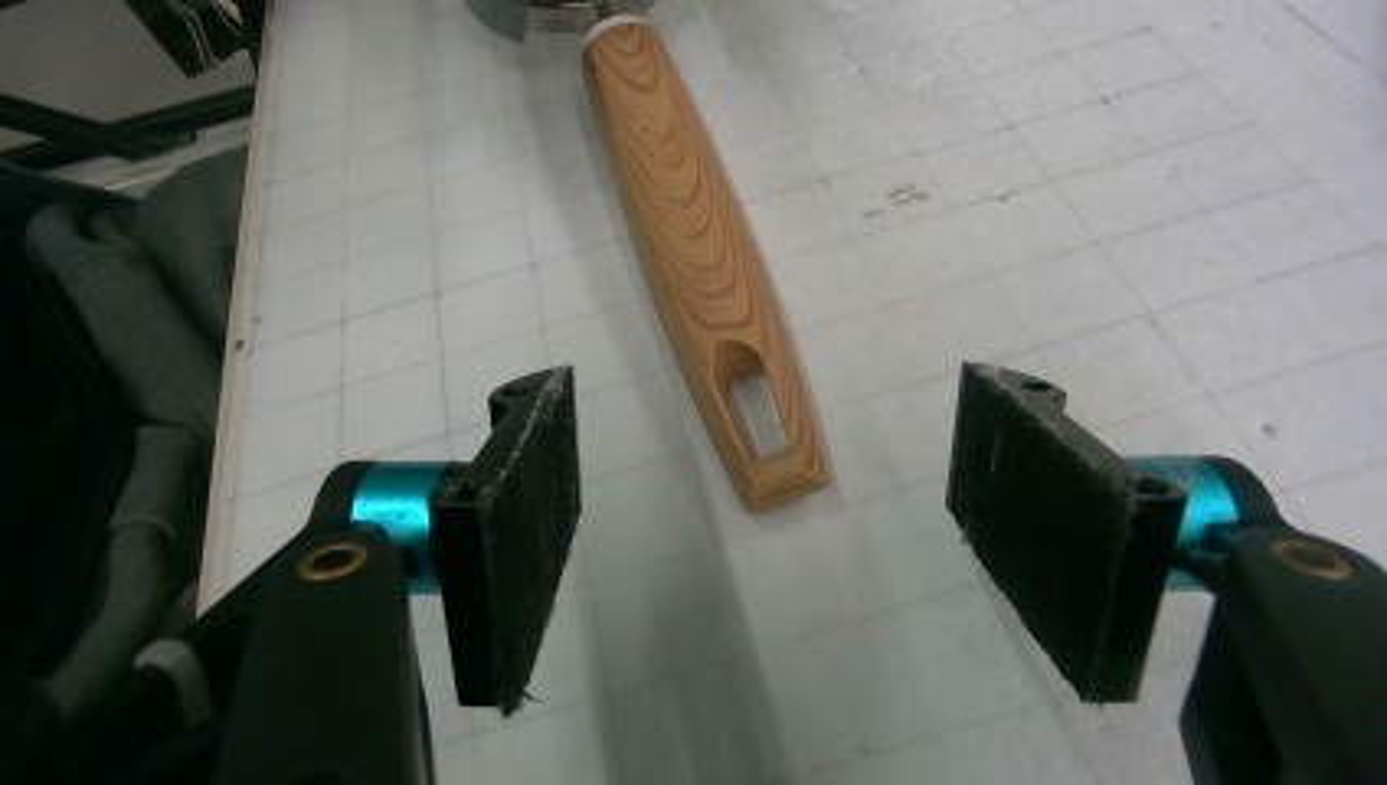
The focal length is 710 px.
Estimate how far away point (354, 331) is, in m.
0.167
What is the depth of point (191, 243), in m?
0.298
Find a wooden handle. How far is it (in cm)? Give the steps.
Position in the image: (685, 220)
Endpoints: (645, 278), (753, 239)
Span in pixels = √((753 − 645)² + (278 − 239)²) = 115 px
Real span ≈ 2.3 cm
Distance from the camera = focal length × real span ÷ span in pixels = 710 × 2.3 ÷ 115 = 14.2 cm
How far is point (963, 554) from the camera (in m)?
0.122
